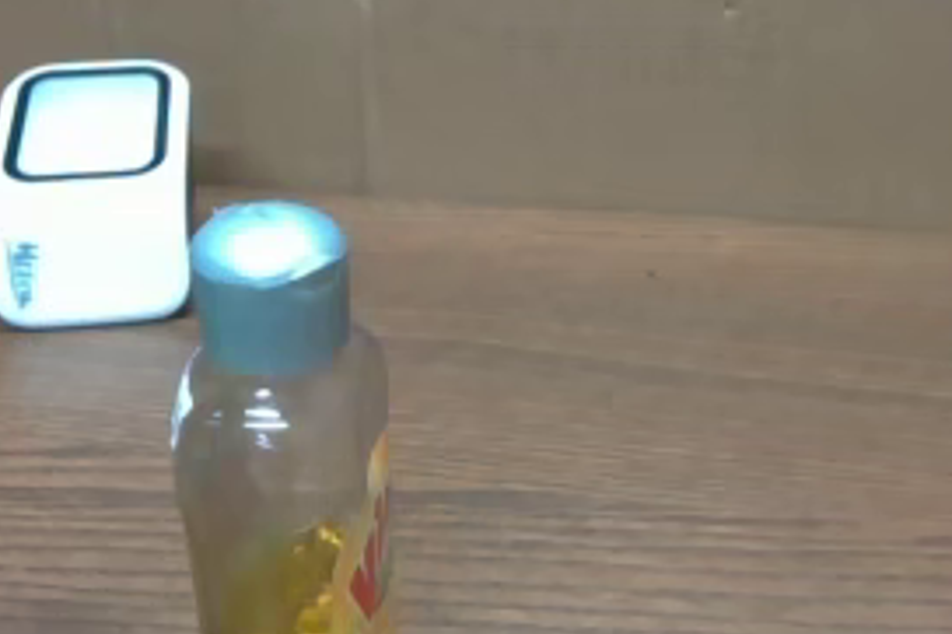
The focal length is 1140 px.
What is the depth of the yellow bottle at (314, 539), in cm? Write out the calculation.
Real size ≈ 4.1 cm
Edge pixels: (190, 547), (386, 535)
Size in pixels = sqrt((386 - 190)^2 + (547 - 535)^2) = 196 px
Distance from the camera = focal length * real size / size in pixels = 1140 * 4.1 / 196 = 23.8 cm
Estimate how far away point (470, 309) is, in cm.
53.3
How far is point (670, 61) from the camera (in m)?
0.598
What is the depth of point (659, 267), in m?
0.577
